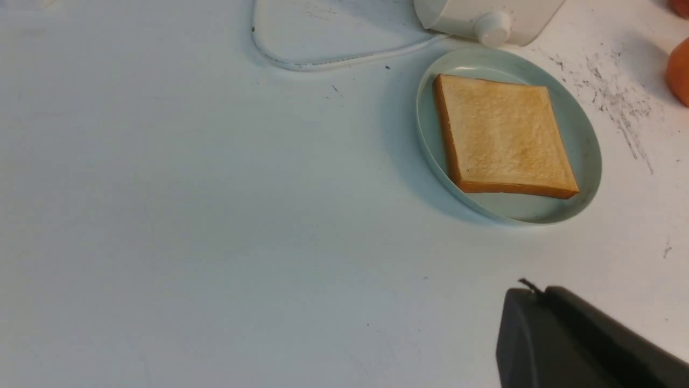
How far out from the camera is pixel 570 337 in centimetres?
9.4

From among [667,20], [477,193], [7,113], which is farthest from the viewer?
[667,20]

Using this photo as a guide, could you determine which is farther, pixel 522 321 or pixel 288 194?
pixel 288 194

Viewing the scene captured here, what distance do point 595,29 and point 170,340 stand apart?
575 millimetres

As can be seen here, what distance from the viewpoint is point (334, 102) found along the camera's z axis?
16.00 inches

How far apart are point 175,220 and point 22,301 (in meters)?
0.094

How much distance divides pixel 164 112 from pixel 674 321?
0.453 meters

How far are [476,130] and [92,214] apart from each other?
30.1cm

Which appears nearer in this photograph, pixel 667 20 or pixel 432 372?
pixel 432 372

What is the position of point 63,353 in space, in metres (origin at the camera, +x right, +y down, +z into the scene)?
(-0.157, 0.084, 0.269)

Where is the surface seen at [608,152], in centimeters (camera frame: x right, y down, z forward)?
(26.3, -4.8, 49.3)

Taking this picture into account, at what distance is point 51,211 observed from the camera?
0.299 metres

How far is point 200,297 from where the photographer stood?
0.305 m

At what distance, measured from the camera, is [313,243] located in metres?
0.344

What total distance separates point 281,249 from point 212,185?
6.6cm

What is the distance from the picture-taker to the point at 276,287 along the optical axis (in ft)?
1.058

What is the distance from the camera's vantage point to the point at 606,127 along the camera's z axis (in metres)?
0.509

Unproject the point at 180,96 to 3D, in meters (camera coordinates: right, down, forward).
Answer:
(-0.124, -0.077, 0.363)

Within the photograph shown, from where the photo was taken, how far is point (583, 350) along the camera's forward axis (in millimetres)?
90

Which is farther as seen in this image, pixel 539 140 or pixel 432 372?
pixel 539 140

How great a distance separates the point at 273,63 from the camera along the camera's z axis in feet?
1.324

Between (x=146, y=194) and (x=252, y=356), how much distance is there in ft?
0.416

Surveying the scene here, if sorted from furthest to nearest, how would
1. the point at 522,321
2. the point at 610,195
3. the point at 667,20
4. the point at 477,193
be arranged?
1. the point at 667,20
2. the point at 610,195
3. the point at 477,193
4. the point at 522,321
